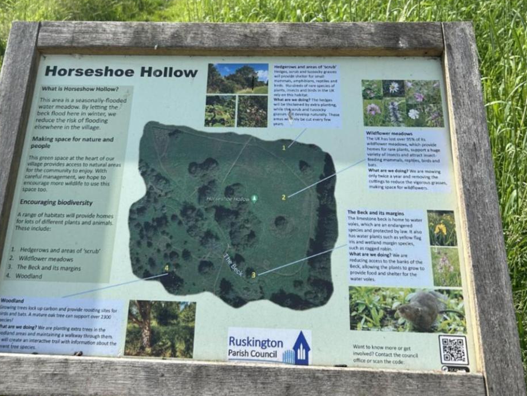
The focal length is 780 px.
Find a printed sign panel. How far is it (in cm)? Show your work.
Location: (237, 213)
Edge pixels: (14, 210), (455, 220)
Span in the image = √((455 − 14)² + (220 − 210)²) = 441 px
Physical span ≈ 60.7 cm
Distance from the camera = focal length × physical span / span in the image = 780 × 60.7 / 441 = 107.4 cm
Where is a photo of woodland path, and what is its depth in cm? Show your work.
Location: (160, 329)
Edge pixels: (126, 330), (194, 327)
Span in the image = √((194 − 126)² + (330 − 327)²) = 68 px
Physical span ≈ 8.8 cm
Distance from the camera = focal length × physical span / span in the image = 780 × 8.8 / 68 = 100.9 cm
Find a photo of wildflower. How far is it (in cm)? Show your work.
Location: (401, 104)
Edge pixels: (363, 100), (443, 107)
Span in the image = √((443 − 363)² + (107 − 100)²) = 80 px
Physical span ≈ 11.6 cm
Distance from the camera = focal length × physical span / span in the image = 780 × 11.6 / 80 = 113.1 cm
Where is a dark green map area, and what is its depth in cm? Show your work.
Location: (234, 218)
Edge pixels: (147, 188), (331, 247)
Span in the image = √((331 − 147)² + (247 − 188)²) = 193 px
Physical span ≈ 26.6 cm
Distance from the camera = focal length × physical span / span in the image = 780 × 26.6 / 193 = 107.5 cm
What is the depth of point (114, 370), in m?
0.98
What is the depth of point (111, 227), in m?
1.07
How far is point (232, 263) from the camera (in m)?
1.04
